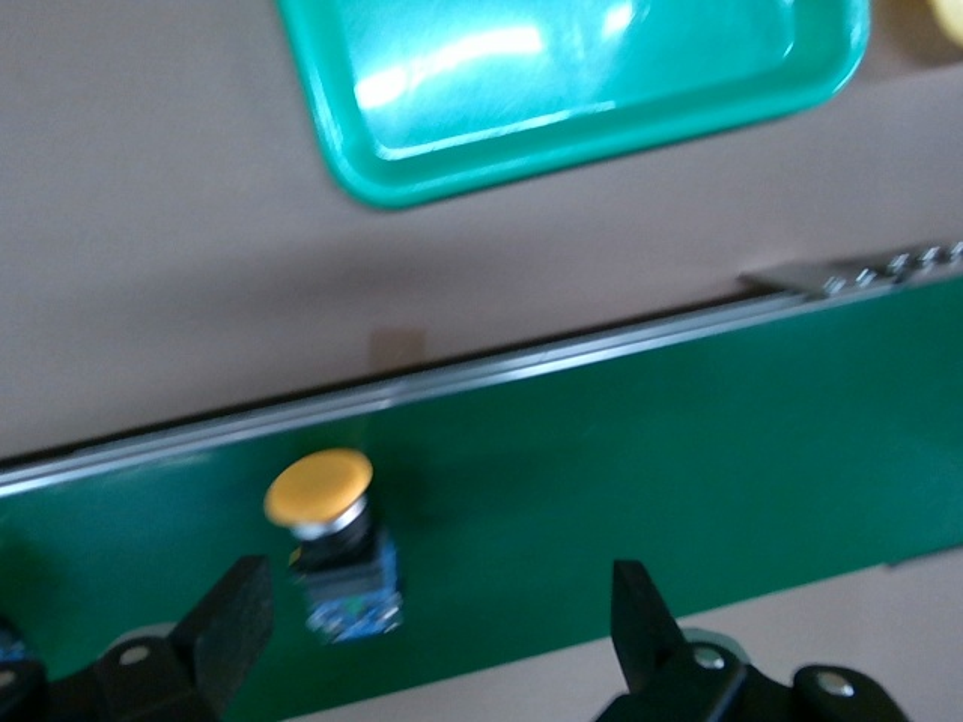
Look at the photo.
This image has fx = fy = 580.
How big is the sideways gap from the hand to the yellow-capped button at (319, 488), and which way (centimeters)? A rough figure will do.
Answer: left: 5
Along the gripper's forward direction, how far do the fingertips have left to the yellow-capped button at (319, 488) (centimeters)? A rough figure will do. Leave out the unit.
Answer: 7
